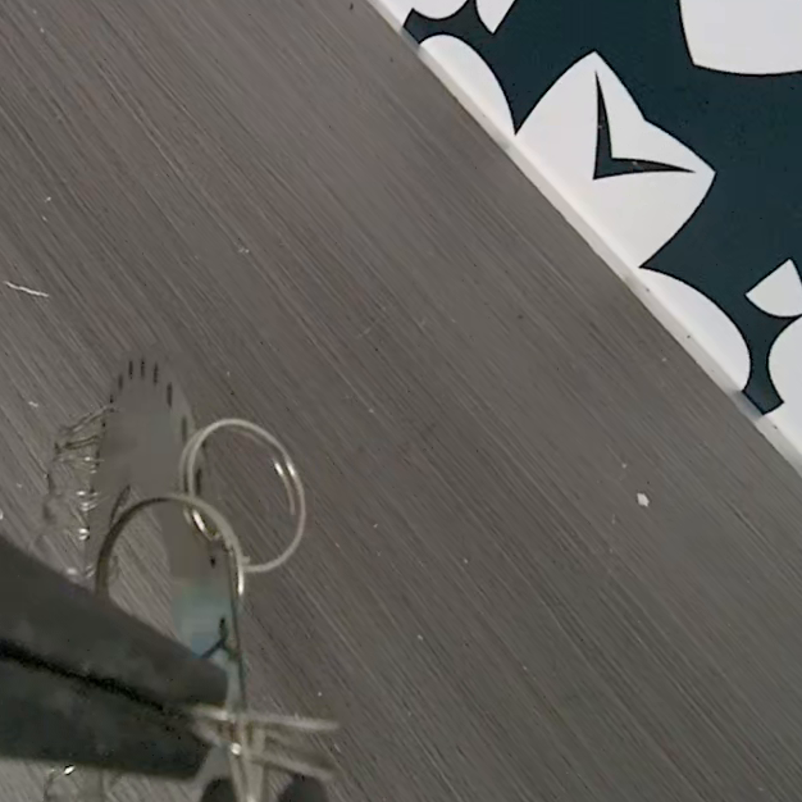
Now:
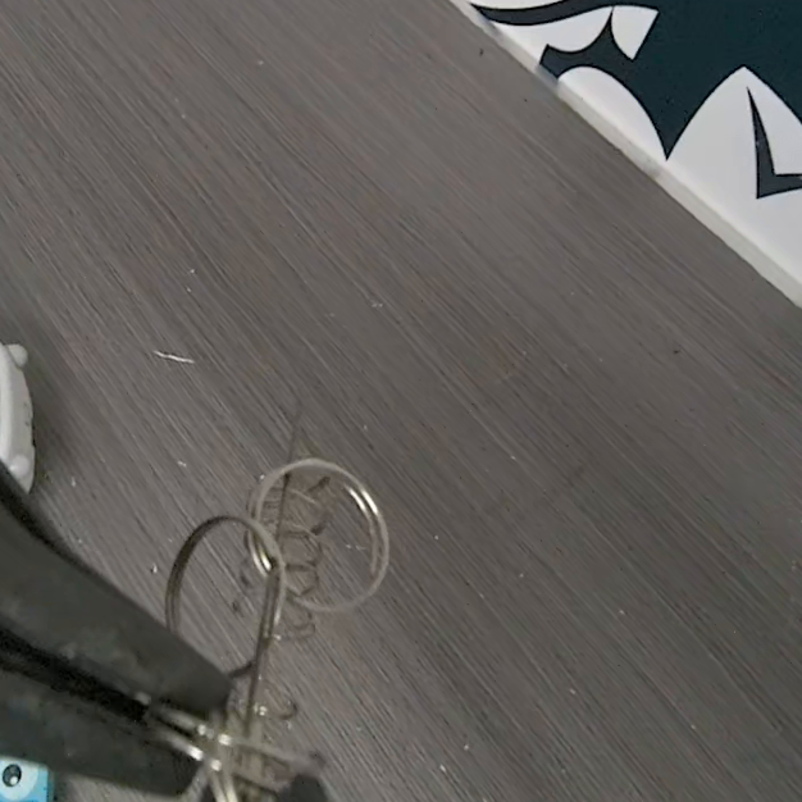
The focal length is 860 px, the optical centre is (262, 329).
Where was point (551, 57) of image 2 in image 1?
[415, 21]
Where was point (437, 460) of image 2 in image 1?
[298, 410]
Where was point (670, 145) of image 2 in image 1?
[520, 120]
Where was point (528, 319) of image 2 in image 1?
[388, 276]
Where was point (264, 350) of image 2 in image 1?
[124, 288]
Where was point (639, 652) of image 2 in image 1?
[481, 600]
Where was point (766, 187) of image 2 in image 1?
[603, 169]
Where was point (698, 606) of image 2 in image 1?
[533, 556]
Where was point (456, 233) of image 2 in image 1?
[322, 185]
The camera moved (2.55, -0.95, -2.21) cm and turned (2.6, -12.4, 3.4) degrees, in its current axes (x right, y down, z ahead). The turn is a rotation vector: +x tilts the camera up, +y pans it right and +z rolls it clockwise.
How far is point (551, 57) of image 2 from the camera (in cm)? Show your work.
Match in image 1: (415, 21)
Lens distortion: small, but non-square pixels can throw off triangulation
Estimated depth: about 64.2 cm
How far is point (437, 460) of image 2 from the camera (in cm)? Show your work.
Match in image 1: (298, 410)
Lens distortion: small
With the camera's turn undone = (298, 410) rotated by (-2.6, 12.4, -3.4) degrees = (496, 445)
Shift in x = 496 - 437 = 59 px
Pixels from centre = 496 - 262 = 234 px
Depth = (focal length * move right - pixels from centre * move ahead) / shift = (860 * 2.55 - 234 * (-2.21)) / 59 = (2193 - (-517.14)) / 59 = 2710.14 / 59 = 45.9 cm
